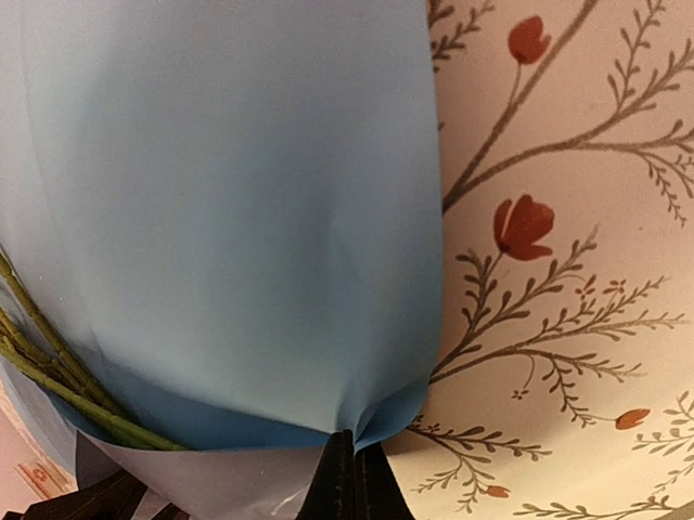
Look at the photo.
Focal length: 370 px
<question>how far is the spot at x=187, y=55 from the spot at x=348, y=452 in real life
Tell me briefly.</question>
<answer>Somewhere around 0.097 metres.</answer>
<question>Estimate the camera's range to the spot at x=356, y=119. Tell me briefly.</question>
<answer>About 0.061 metres.</answer>
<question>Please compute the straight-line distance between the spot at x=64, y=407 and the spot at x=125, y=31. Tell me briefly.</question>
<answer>Estimated: 0.197 metres.</answer>
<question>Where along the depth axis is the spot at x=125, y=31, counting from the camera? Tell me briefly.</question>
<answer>Somewhere near 0.069 metres.</answer>
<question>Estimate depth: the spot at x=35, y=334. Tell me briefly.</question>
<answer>About 0.158 metres.</answer>
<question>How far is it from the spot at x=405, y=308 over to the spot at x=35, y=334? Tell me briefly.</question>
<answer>Roughly 0.215 metres in a straight line.</answer>
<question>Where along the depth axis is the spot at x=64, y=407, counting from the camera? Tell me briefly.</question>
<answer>0.155 metres.</answer>
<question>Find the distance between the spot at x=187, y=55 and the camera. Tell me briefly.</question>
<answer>0.066 metres from the camera.</answer>
